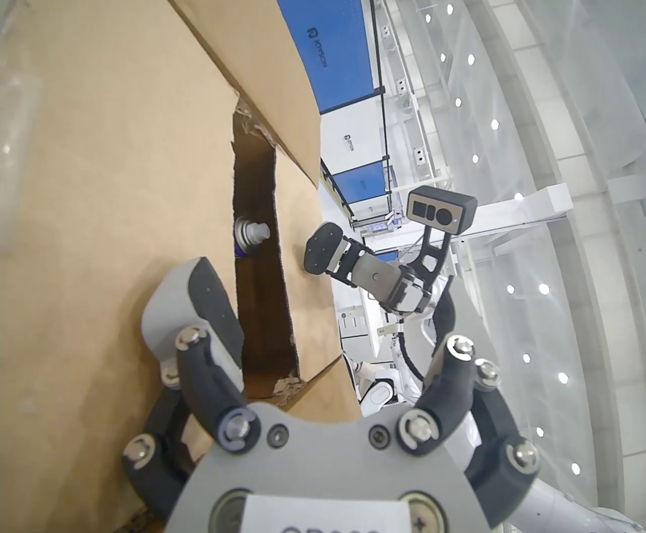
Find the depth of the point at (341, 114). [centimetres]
282.1 centimetres.
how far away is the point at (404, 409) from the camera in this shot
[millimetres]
Estimated at 63 millimetres.
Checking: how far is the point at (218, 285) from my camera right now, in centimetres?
10.6 centimetres or so.
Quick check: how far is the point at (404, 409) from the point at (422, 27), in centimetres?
They're about 915.0 centimetres apart.
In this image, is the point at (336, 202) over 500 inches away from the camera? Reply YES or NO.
NO
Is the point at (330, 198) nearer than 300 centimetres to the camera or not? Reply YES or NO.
NO
